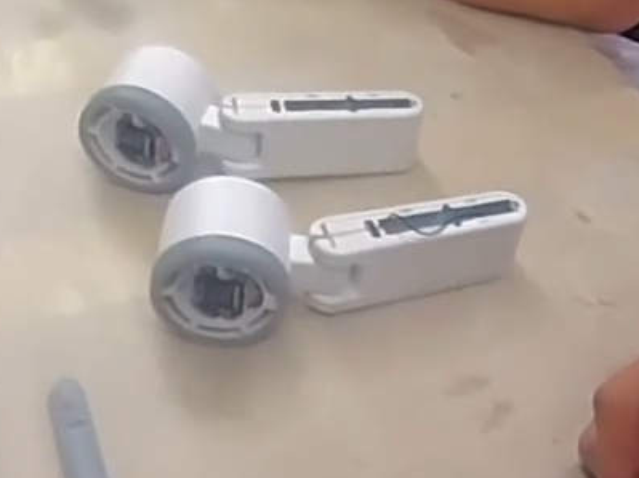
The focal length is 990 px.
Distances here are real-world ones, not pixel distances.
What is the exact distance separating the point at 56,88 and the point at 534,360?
304 mm

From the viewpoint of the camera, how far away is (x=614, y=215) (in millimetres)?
492

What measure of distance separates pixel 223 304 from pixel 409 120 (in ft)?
0.47

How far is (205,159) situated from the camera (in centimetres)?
50.0

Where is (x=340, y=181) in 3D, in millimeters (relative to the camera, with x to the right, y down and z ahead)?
(11, -30, 518)

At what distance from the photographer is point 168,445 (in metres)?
0.39

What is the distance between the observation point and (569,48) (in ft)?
2.04

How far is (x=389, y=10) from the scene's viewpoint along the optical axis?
634 millimetres

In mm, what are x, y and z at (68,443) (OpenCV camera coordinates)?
(-98, 80, 393)

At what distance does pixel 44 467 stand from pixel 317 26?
13.23 inches

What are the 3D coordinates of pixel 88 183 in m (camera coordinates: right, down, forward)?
(-0.116, -0.028, 0.507)

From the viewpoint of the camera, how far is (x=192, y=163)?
49.3 centimetres

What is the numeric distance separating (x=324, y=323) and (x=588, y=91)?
0.803ft

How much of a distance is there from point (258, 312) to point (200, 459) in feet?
0.23

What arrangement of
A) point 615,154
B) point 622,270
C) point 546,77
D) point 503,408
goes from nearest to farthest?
point 503,408 < point 622,270 < point 615,154 < point 546,77

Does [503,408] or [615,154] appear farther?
[615,154]

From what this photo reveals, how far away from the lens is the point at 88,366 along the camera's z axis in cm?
41.3

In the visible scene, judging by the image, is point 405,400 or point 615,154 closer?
point 405,400

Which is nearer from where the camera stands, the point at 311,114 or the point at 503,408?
the point at 503,408

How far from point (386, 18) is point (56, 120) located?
0.22 m

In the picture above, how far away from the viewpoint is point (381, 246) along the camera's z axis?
0.42 m

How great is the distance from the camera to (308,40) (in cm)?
60.9

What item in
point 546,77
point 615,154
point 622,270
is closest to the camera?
point 622,270
